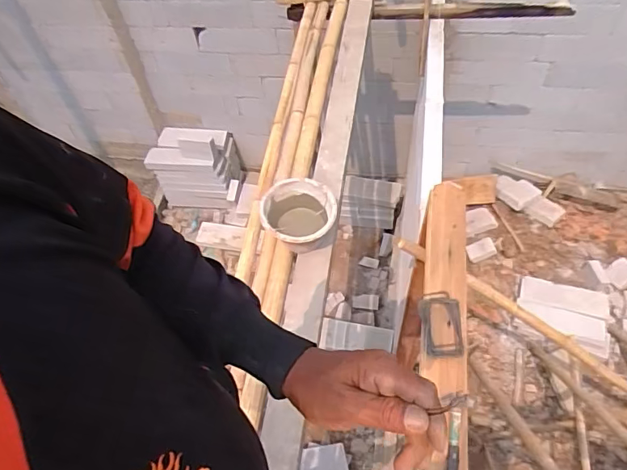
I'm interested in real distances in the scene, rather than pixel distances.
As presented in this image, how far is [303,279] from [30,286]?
141.7 cm

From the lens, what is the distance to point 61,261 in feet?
0.836

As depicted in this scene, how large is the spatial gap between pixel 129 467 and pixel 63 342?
8.0 centimetres

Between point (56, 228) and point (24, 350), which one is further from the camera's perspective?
point (56, 228)

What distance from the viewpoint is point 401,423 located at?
35.0cm

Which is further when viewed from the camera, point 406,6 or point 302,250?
point 406,6

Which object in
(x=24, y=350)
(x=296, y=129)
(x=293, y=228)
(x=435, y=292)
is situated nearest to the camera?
(x=24, y=350)

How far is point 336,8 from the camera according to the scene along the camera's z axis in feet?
7.918

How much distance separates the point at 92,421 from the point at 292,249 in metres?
1.374

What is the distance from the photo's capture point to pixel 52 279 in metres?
0.244

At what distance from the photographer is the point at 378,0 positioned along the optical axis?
94.25 inches

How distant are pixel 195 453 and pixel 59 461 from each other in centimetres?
11.2

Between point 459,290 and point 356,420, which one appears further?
point 459,290

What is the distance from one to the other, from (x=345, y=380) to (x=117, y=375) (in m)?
0.174

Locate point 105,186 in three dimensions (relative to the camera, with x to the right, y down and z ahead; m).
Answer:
(-0.172, -0.040, 0.393)

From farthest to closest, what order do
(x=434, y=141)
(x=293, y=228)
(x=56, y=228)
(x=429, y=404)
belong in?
(x=434, y=141) → (x=293, y=228) → (x=429, y=404) → (x=56, y=228)

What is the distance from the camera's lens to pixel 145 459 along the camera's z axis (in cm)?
26.9

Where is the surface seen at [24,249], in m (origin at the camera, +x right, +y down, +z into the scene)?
(-0.143, 0.007, 0.236)

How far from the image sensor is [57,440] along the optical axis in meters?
0.213

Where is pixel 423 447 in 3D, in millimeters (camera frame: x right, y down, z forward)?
(85, 164, 367)

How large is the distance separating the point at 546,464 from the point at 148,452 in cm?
197.4

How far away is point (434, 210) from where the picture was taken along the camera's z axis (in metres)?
1.371

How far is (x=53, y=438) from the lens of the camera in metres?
0.211
